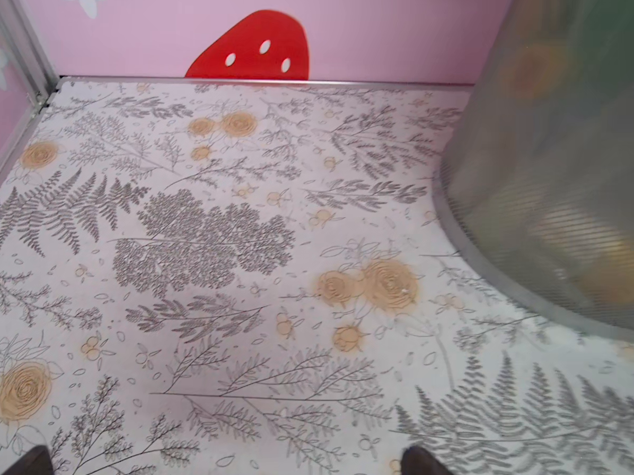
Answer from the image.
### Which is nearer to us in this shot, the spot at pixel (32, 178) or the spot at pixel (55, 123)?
the spot at pixel (32, 178)

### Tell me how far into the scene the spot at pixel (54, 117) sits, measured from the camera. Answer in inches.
approx. 14.2 in

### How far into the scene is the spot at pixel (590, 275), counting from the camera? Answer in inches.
approx. 10.0 in

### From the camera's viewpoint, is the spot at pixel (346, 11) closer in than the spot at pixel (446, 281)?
no

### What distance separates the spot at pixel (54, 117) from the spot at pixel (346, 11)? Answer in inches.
approx. 13.5 in

